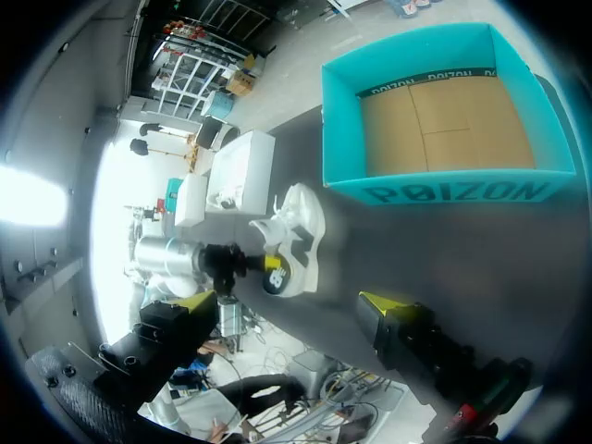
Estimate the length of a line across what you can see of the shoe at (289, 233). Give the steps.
Actual size ≈ 22.5 cm
Opposite edges: (283, 202), (302, 291)
Size in the image = sqrt((302 - 283)^2 + (291 - 202)^2) = 91 px
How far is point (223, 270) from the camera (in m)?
0.408
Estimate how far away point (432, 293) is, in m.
0.271
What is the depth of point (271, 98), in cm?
222.3
